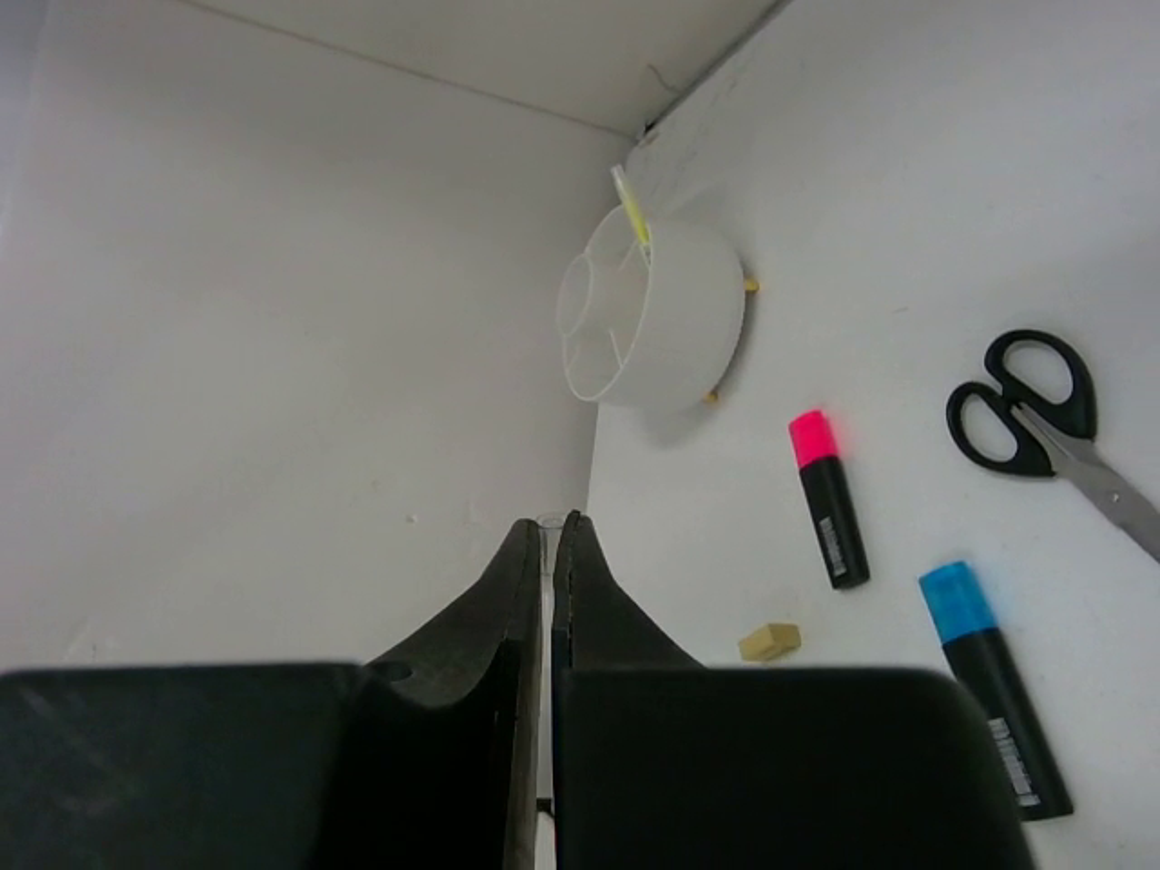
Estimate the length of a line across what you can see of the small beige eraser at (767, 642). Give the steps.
Physical span ≈ 3.7 cm
Edges: (742, 654), (798, 629)
Span in pixels = √((798 − 742)² + (654 − 629)²) = 61 px
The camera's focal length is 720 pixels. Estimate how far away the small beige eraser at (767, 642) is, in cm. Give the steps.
Distance from the camera = focal length × physical span / span in pixels = 720 × 3.7 / 61 = 43.7 cm
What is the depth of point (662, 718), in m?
0.032
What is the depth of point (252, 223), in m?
0.669
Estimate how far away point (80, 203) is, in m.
0.621
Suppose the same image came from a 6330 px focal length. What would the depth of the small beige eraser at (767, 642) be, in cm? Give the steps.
Distance from the camera = focal length × physical span / span in pixels = 6330 × 3.7 / 61 = 384.0 cm
